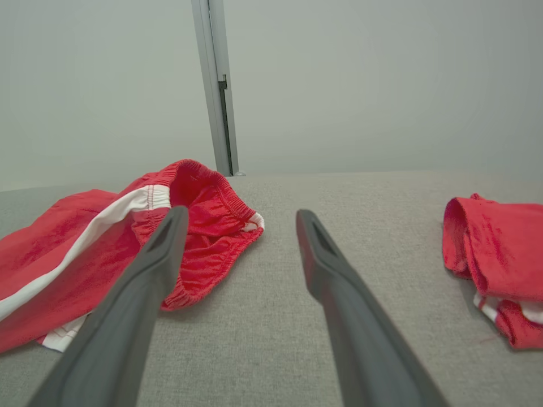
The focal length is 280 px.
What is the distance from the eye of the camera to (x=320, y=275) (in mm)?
82

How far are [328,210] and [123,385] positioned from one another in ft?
1.05

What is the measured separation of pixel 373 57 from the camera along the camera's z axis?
0.63 metres

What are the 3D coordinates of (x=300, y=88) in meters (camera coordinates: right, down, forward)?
(0.067, -0.275, 0.664)

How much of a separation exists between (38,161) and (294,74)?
797 mm

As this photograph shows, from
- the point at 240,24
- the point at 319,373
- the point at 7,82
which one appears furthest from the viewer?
the point at 7,82

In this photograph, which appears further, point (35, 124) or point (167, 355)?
point (35, 124)

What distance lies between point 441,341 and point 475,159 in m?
0.68

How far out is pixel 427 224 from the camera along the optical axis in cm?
32.5

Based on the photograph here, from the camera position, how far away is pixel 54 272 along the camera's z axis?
19.2 cm

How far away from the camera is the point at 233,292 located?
9.53 inches

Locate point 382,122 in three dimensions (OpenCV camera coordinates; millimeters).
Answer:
(267, -196, 695)

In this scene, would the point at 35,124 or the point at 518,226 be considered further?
the point at 35,124

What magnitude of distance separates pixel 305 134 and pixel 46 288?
63.3 cm

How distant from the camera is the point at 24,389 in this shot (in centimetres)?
17.5

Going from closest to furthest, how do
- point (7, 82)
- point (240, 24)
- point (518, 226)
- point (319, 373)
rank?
point (319, 373)
point (518, 226)
point (240, 24)
point (7, 82)

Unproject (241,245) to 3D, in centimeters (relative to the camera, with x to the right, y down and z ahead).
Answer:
(-3.1, 4.2, 28.0)

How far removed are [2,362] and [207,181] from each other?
233mm

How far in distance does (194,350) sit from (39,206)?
0.39m

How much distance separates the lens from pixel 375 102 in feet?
2.20

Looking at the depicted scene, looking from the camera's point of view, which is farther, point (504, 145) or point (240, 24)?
point (504, 145)

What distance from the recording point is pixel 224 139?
74.4cm

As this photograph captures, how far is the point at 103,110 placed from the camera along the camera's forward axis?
695 mm
